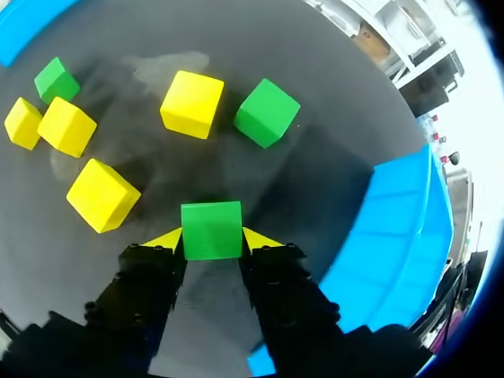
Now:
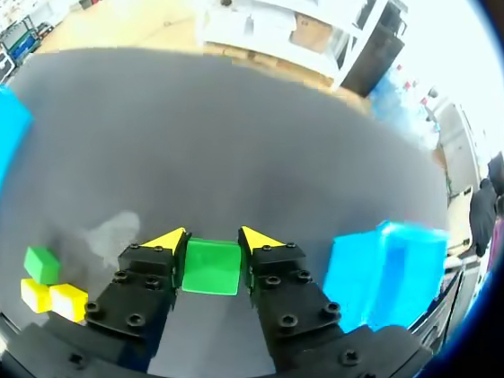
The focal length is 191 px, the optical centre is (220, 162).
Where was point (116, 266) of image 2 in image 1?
[158, 96]
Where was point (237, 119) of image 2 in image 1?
[316, 40]
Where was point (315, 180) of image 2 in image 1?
[367, 112]
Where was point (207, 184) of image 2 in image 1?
[285, 63]
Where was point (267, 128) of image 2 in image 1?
[337, 58]
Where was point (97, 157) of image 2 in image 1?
[181, 12]
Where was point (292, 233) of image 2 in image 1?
[346, 139]
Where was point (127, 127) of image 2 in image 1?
[219, 4]
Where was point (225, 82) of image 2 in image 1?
[310, 16]
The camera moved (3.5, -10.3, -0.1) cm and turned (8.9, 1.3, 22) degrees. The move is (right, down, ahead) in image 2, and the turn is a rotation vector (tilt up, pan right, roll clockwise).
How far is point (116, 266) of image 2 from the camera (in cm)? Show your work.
Same point in image 1: (158, 96)
Lens distortion: too large to triangulate
Depth by eye ~ 13.6 cm
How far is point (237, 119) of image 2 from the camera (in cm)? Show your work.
Same point in image 1: (316, 40)
Lens distortion: too large to triangulate
Depth by eye ~ 19.5 cm
